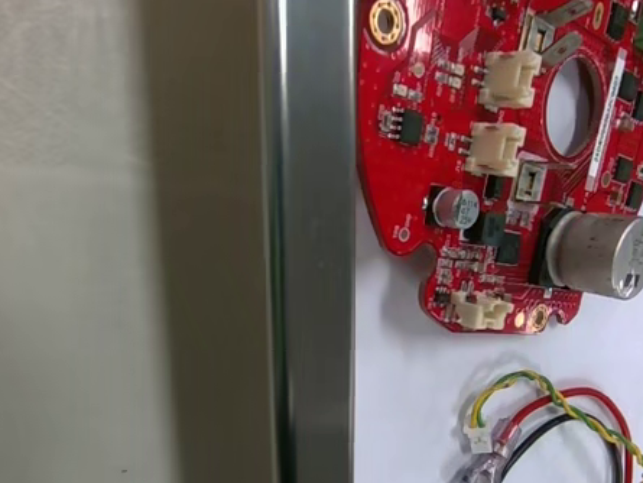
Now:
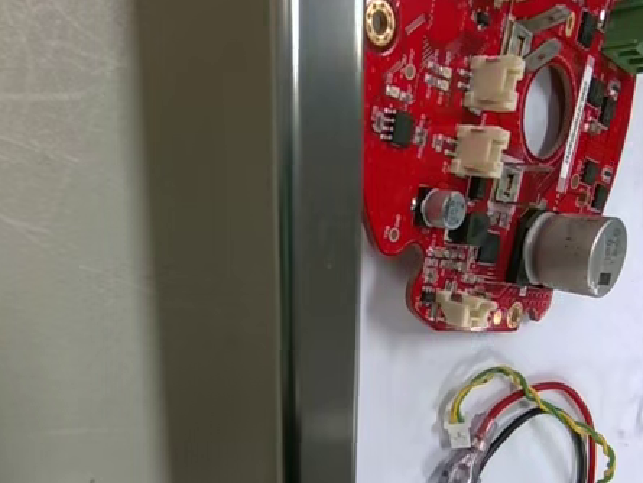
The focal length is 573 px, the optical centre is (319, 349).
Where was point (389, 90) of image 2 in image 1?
moved
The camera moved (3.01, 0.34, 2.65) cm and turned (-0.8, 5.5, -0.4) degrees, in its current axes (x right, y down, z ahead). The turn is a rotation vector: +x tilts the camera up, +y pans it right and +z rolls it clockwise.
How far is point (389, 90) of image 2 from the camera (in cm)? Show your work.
Match in image 1: it moved, so can't triangulate
Depth by eye ≈ 11.0 cm
